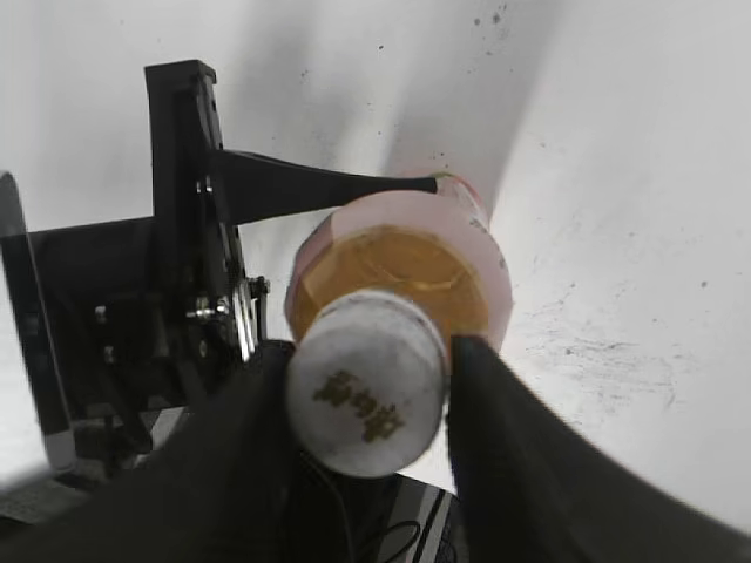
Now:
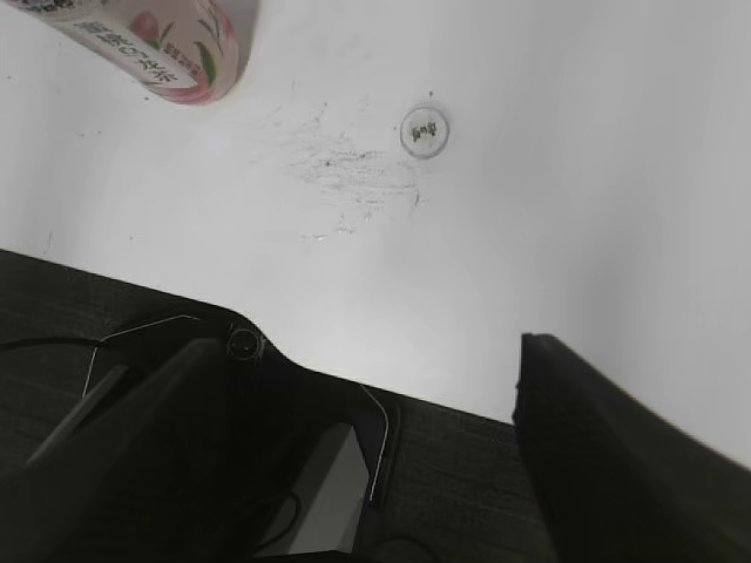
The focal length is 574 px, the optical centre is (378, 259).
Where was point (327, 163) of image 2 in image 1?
[568, 351]
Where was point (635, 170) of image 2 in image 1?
out of view
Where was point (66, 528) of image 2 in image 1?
on the gripper
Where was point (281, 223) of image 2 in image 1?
hidden
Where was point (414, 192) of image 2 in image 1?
[669, 392]
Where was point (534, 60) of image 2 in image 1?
out of view
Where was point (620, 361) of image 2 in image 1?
out of view
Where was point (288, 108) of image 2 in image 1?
[526, 287]
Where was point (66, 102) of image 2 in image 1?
[268, 260]
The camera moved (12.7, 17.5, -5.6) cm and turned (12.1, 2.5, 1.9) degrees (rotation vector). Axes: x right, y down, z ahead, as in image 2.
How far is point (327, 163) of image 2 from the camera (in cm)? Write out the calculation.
Same point in image 1: (568, 351)
Lens distortion: small
With the camera's turn undone = (568, 351) rotated by (-12.1, -2.5, -1.9) degrees = (556, 473)
Shift in y = 473 - 163 = 310 px
Pixels from centre = 473 - 259 = 214 px
Depth = (focal length * move down - pixels from centre * move ahead) / shift = (574 * 17.5 - 214 * (-5.6)) / 310 = (10045 - (-1198.4)) / 310 = 11243.4 / 310 = 36.3 cm
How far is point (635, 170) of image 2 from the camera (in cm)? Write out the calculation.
Same point in image 1: out of view, so can't triangulate
Depth ~ 34.6 cm
